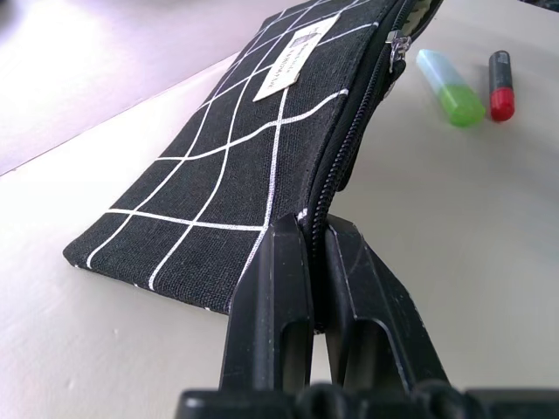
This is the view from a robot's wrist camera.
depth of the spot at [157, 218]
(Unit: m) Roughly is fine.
0.16 metres.
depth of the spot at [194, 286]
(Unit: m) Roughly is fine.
0.12 metres.
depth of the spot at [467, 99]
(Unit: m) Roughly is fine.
0.25 metres.
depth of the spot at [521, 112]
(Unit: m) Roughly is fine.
0.29 metres.
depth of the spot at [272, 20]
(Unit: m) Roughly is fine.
0.23 metres.
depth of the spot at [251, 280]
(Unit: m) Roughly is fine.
0.07 metres.
